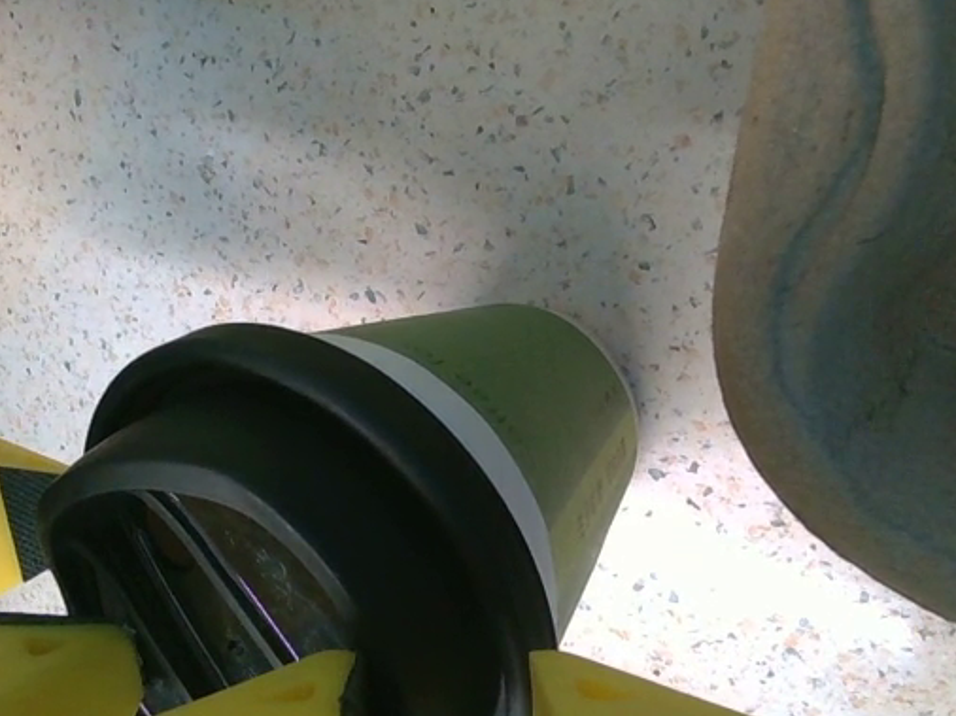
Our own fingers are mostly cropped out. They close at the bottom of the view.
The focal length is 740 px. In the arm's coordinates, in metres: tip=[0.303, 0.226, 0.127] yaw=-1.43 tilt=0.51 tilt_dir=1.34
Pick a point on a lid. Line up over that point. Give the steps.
Lid: at (393, 520)
Spot straight below the gripper: (444, 688)
Offset right in the picture: about -0.006 m
Offset up in the picture: about 0.022 m
Picture right, in the arm's axes = (cos(yaw), sin(yaw)) = (cos(-1.43), sin(-1.43)) = (0.140, -0.990)
Picture up, in the arm's axes = (-sin(yaw), cos(yaw)) = (0.990, 0.140)
Move = offset right * picture right + offset up * picture up = -0.006 * (0.140, -0.990) + 0.022 * (0.990, 0.140) = (0.021, 0.009) m
Target = tip + move = (0.303, 0.226) + (0.021, 0.009) = (0.324, 0.235) m
Distance to move = sqrt(0.021^2 + 0.009^2) = 0.023 m
Lined up before moving (within 0.02 m)? 0.023 >= 0.02, so no
